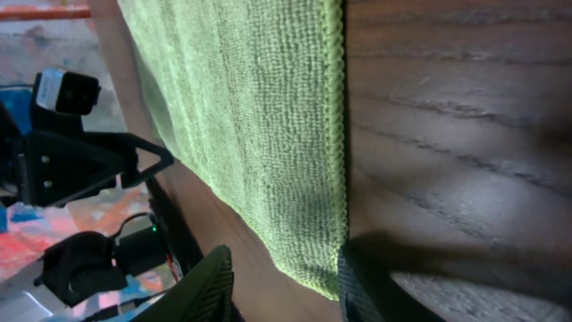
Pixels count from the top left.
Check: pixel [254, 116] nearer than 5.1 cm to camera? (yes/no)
No.
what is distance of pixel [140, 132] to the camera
53.8 cm.
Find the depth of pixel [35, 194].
24.3 cm.
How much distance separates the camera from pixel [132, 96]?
48.6 cm.
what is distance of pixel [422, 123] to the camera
5.7 cm.
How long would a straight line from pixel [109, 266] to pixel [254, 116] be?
39.9 cm.
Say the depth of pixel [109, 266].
38.9 cm.
